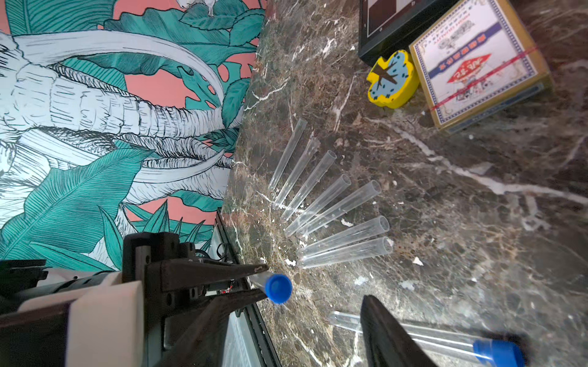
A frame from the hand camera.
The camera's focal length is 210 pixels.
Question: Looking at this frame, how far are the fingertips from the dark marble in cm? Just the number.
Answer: 14.7

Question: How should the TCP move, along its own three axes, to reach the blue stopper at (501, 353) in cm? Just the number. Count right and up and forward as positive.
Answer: [12.5, -4.9, 0.7]

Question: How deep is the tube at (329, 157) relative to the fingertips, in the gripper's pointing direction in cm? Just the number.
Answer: 20.8

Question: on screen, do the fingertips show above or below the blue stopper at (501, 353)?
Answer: above

